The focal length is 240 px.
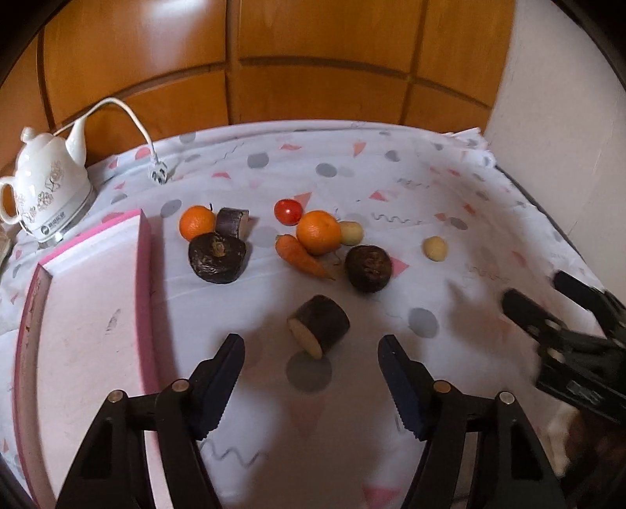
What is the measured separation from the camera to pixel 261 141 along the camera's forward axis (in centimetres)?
36.5

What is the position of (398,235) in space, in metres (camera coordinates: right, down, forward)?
(0.097, -0.041, 0.254)

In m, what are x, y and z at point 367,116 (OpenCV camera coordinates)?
(0.125, -0.344, 0.436)

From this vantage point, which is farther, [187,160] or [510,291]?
[187,160]

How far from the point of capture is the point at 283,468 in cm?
10.9

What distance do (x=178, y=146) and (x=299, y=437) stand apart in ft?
1.463

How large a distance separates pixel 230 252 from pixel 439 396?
0.565ft

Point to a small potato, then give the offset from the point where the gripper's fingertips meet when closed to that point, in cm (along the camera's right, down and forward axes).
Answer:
(350,232), offset (3.7, -7.3, 9.2)

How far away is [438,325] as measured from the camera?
0.182 meters

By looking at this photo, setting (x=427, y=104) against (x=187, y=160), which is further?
(x=427, y=104)

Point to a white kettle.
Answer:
[46,188]

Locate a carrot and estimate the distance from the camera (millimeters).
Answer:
[301,257], 201 millimeters

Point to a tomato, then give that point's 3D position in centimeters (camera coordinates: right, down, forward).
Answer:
(288,212), at (-2.3, -6.1, 23.4)

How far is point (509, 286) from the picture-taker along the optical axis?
0.713ft

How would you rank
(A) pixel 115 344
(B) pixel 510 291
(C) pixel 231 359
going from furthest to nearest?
1. (A) pixel 115 344
2. (B) pixel 510 291
3. (C) pixel 231 359

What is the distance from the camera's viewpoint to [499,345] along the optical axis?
167 mm

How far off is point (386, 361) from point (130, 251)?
0.835 ft

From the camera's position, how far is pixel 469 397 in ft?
0.208

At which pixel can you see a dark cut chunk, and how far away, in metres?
(319,326), 0.141 metres

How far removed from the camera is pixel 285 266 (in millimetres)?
209

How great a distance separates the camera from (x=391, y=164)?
0.363m

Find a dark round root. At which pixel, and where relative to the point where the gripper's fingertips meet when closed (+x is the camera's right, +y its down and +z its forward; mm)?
(216,259), offset (-73, -46, 47)

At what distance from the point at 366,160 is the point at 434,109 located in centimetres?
33.5
